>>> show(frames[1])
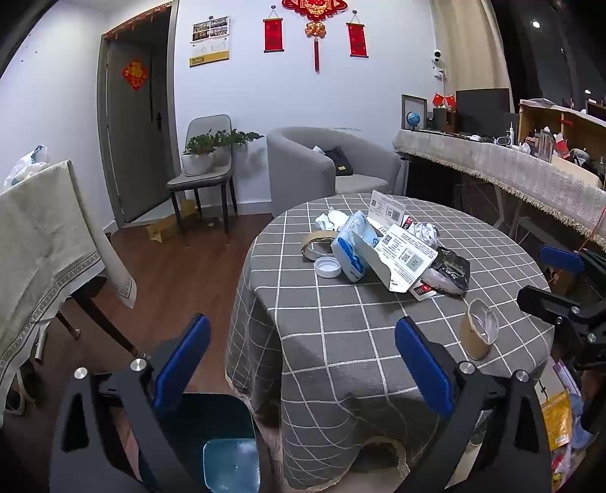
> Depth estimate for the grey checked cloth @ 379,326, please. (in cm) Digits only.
19.1
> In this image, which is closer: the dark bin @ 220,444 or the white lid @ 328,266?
white lid
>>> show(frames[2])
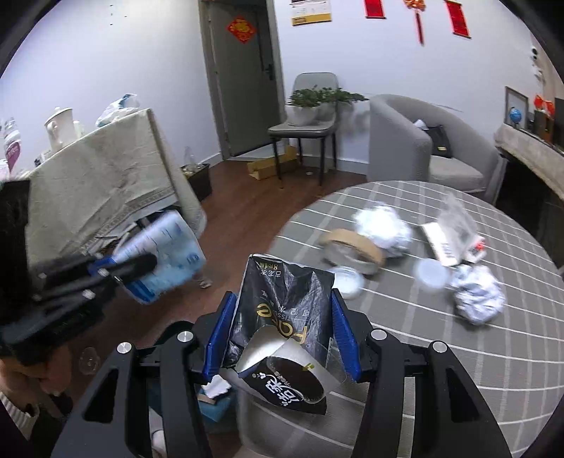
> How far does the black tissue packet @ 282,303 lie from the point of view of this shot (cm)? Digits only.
10.7
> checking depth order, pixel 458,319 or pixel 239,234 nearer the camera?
pixel 458,319
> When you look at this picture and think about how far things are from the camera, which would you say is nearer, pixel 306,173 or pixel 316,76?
pixel 316,76
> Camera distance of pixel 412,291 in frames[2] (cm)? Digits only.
17.2
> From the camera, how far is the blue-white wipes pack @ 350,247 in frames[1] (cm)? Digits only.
23.4
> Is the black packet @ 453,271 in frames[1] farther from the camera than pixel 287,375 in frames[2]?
yes
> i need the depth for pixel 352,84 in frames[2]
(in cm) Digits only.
121.5
